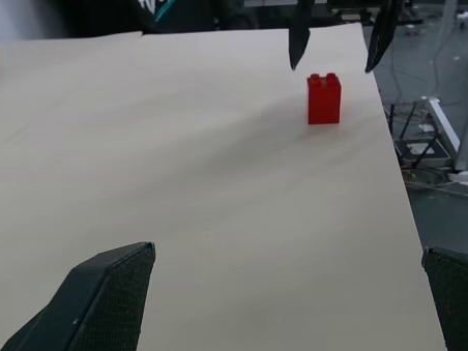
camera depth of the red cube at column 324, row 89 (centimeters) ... 37.0
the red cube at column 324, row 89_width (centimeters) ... 2.8
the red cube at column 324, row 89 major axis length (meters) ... 0.042
